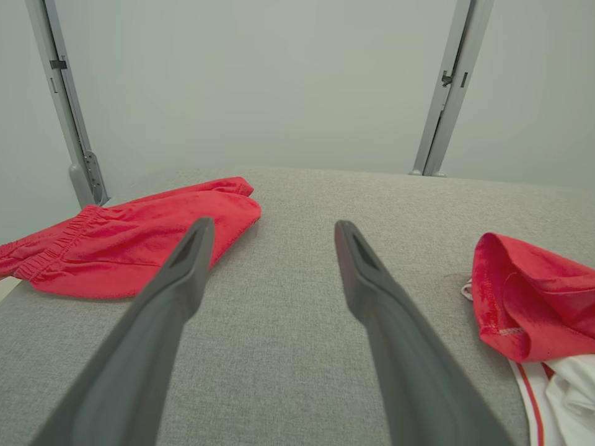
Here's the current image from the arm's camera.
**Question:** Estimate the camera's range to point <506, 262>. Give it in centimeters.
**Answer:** Approximately 25.8 centimeters.

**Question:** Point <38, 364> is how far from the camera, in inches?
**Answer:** Maybe 7.9 inches.

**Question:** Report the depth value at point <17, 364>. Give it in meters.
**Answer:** Somewhere near 0.198 meters.

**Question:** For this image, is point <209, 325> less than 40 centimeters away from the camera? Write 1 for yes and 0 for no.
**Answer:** 1

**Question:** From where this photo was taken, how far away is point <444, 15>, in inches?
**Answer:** It's about 27.2 inches away.

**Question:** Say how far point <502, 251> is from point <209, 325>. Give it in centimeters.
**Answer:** That's roughly 24.3 centimeters.

